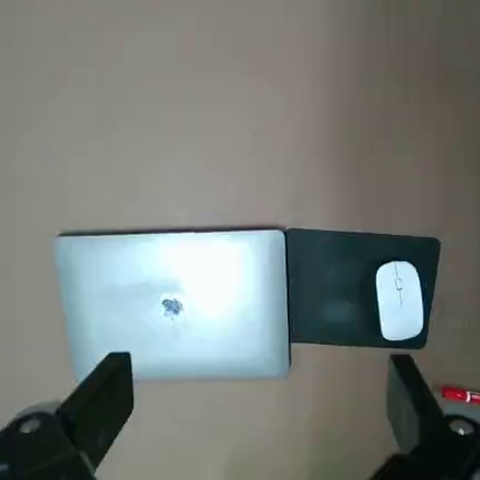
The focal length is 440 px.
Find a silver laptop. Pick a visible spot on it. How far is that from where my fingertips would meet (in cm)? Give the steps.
Where the fingertips would meet: at (263, 358), depth ≈ 15.6 cm
Silver laptop: at (193, 301), depth ≈ 58.2 cm
Forward = object depth - fingertip depth = 58.2 - 15.6 = 42.6 cm
Right of the fingertips ≈ -11.7 cm
Down from the fingertips ≈ 6.2 cm
Straight-line distance = √(forward² + right² + down²) = √(42.6² + (-11.7)² + 6.2²) = 44.6 cm
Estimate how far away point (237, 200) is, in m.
0.567
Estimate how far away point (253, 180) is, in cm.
56.2
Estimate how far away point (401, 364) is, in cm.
12.9
